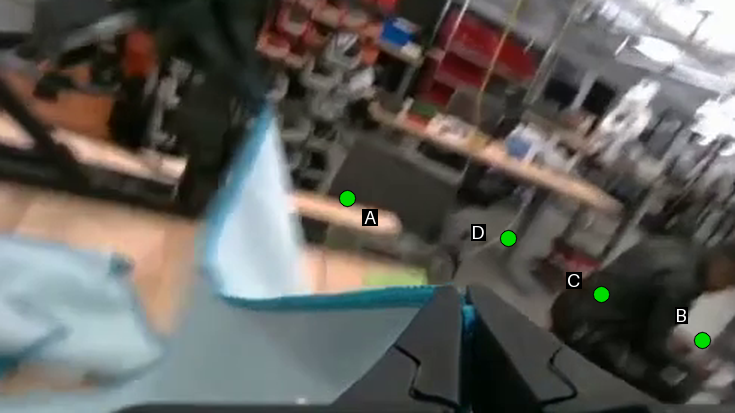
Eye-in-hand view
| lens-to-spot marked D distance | 3.48m |
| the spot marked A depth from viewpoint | 2.26m |
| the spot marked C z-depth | 2.05m |
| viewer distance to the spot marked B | 2.35m |
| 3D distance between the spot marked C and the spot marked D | 1.43m |
